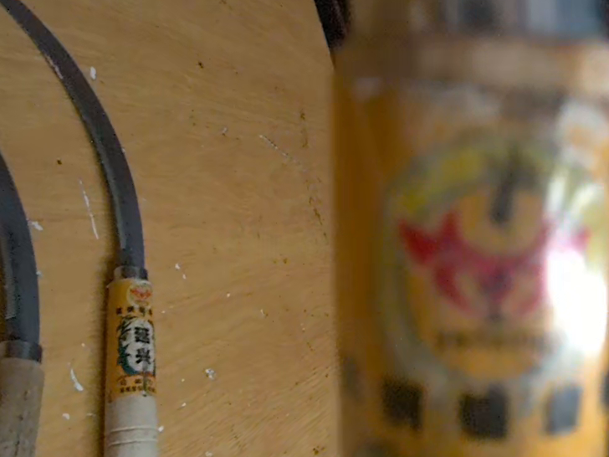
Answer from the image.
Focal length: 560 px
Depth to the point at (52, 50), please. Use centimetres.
Looks like 37.7 centimetres.
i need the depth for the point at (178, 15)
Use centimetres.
Around 48.6 centimetres.
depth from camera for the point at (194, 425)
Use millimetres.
Maybe 361 millimetres.
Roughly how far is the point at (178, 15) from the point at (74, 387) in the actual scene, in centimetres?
I get 28.4 centimetres.
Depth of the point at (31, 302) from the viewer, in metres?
I'd estimate 0.304 metres.
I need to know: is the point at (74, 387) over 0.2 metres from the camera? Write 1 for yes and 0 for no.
1
